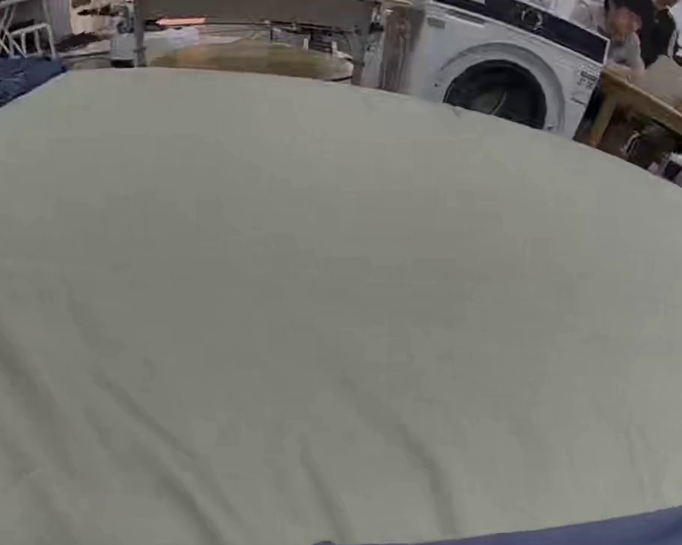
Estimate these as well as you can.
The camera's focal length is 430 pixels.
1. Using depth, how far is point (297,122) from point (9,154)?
340 mm
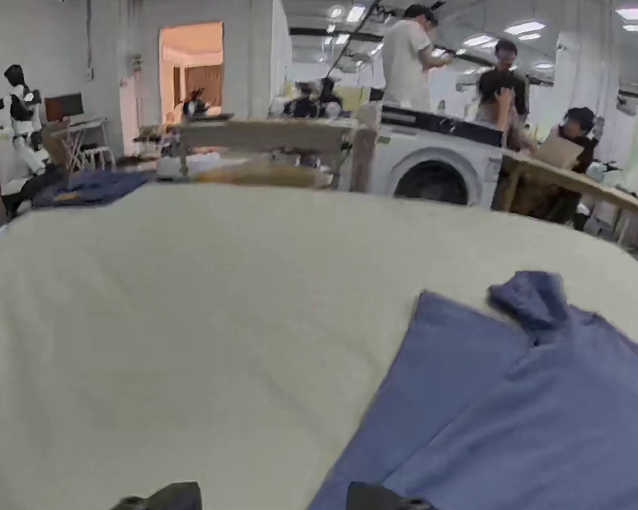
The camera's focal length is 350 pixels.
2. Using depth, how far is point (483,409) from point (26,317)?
505 mm
